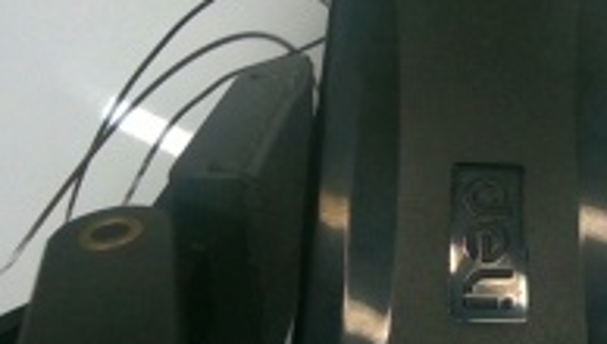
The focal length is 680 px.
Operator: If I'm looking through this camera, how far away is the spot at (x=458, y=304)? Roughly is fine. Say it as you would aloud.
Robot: seventy-six millimetres
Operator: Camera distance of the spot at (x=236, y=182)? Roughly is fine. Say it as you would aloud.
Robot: seventy millimetres
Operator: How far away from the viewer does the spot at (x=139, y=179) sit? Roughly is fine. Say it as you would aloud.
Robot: one hundred thirty-five millimetres
